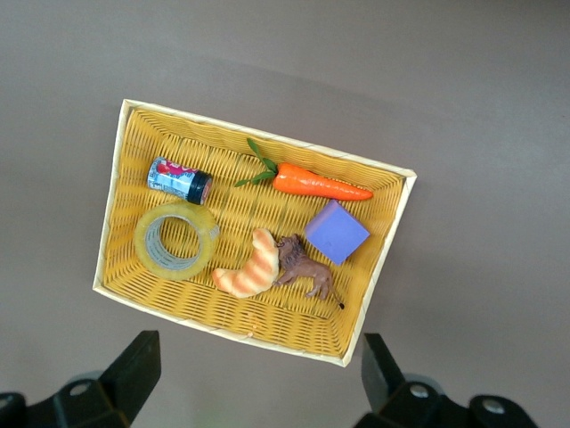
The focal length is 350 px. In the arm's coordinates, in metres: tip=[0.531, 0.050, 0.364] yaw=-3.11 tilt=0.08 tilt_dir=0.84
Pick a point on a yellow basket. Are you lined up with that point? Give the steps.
Yellow basket: at (115, 191)
Going straight down, the gripper lands at: (290, 214)
Error right in the image ≈ -0.236 m
Error up in the image ≈ 0.042 m
Image right, in the arm's axes = (cos(yaw), sin(yaw)) = (cos(-3.11), sin(-3.11)) = (-1.000, -0.032)
Image up, in the arm's axes = (-sin(yaw), cos(yaw)) = (0.032, -1.000)
Move = error right × image right + error up × image up = -0.236 × (-1.000, -0.032) + 0.042 × (0.032, -1.000) = (0.237, -0.034) m
New position = tip + move = (0.531, 0.050) + (0.237, -0.034) = (0.768, 0.016) m
Distance to move = √(0.237² + (-0.034)²) = 0.239 m
Lined up (within 0.02 m)? 0.239 ≥ 0.02, so no
